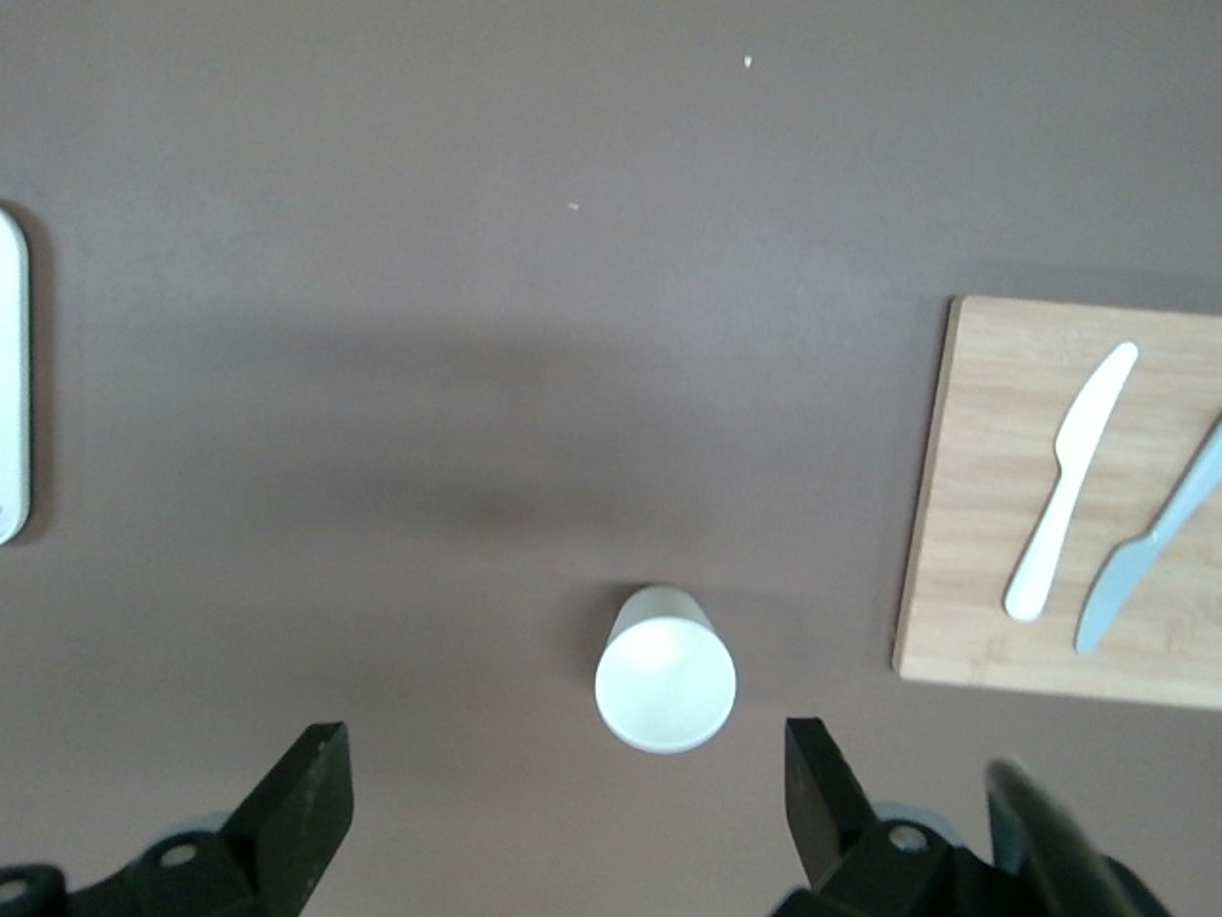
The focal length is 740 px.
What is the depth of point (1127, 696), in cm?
46.4
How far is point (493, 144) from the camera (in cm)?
42.8
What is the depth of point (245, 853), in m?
0.112
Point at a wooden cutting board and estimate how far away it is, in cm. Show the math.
Position in the image: (1020, 358)
Edges: (1057, 691), (1088, 307)
Span in pixels = sqrt((1088 - 1057)**2 + (691 - 307)**2) = 385 px
Actual span ~ 23.8 cm
Depth = focal length * actual span / span in pixels = 740 * 23.8 / 385 = 45.7 cm
